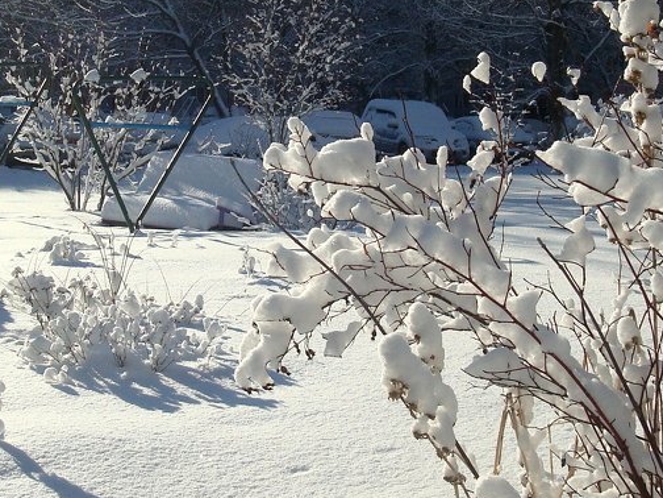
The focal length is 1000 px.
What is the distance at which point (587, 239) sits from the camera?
1.38 meters

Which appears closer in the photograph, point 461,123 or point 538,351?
point 538,351

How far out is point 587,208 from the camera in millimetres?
1167

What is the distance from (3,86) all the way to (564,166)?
19327mm

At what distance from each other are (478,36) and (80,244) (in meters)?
14.7

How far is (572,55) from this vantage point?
60.6 ft

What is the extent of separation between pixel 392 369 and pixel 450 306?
208 millimetres

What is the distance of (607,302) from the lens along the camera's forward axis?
3952 mm

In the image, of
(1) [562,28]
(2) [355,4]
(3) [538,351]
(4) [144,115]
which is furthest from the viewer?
(2) [355,4]

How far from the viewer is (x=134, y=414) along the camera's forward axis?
2.84 m

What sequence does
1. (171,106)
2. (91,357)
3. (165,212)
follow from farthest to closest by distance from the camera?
(171,106) → (165,212) → (91,357)

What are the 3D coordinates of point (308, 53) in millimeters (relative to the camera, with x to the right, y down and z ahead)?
(-299, -2513, 12772)

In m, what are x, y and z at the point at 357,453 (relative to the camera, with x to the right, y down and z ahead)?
(0.06, 0.50, 2.50)

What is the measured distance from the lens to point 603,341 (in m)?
1.26

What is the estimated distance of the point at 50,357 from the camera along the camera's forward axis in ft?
10.9

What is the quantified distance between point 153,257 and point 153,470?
3.21m

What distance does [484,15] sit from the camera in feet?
58.2

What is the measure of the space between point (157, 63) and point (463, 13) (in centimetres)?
687

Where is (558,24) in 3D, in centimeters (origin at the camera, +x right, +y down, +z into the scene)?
(352, -349, 1558)

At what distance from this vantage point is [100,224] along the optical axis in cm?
740

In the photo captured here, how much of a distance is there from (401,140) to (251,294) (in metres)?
10.1

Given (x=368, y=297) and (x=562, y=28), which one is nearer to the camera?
(x=368, y=297)

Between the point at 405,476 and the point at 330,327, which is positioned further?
the point at 330,327
